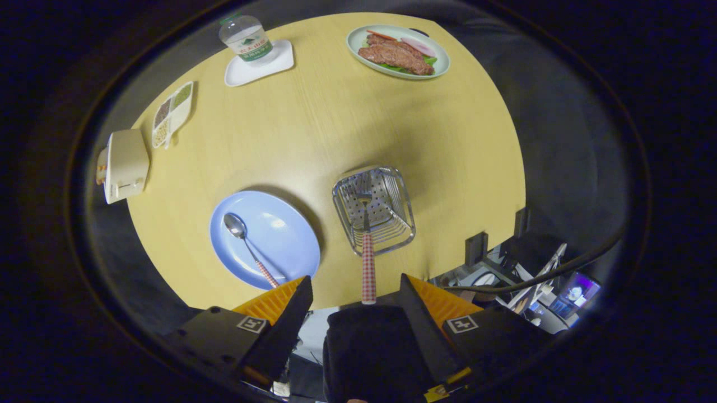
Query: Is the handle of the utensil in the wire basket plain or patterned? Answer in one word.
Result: Patterned
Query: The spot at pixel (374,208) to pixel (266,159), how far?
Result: 0.199 m.
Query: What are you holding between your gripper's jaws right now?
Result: I don't appear to be holding anything, as my jaws are open and apart.
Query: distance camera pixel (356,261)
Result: 0.320 m.
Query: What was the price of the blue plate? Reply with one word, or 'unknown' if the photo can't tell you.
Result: Unknown
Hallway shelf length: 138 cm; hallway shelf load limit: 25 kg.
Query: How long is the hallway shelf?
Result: The hallway shelf is 138 cm long.
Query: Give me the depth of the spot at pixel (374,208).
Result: 0.292 m.
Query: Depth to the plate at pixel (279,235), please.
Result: 0.287 m.
